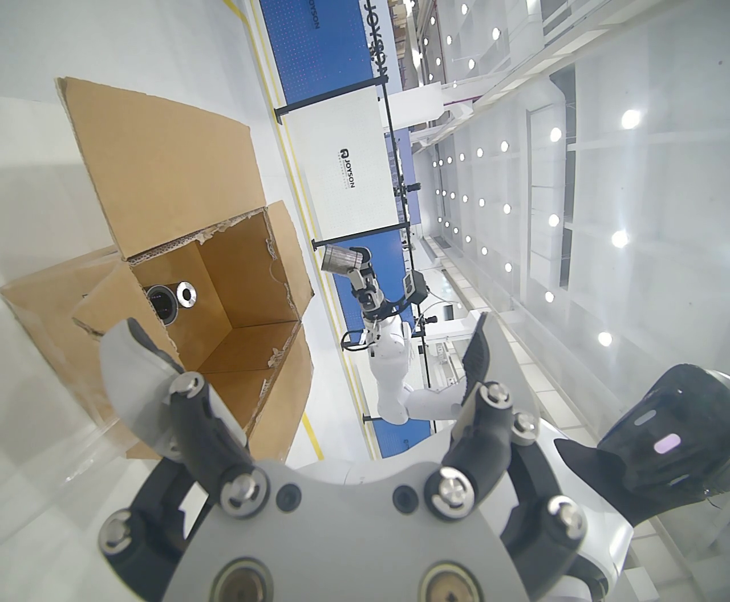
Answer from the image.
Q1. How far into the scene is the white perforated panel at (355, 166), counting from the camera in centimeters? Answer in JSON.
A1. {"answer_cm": 278}

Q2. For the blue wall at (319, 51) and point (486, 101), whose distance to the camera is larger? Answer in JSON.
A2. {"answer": "point (486, 101)"}

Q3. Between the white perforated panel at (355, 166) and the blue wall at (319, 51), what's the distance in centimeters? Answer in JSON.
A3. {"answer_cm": 106}

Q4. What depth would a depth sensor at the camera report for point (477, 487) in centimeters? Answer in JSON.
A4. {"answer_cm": 6}

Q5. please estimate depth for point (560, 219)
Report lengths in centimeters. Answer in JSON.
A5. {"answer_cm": 511}

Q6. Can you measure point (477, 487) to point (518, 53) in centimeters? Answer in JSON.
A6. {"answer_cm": 712}

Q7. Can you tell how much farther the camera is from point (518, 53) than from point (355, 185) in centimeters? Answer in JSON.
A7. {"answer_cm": 171}

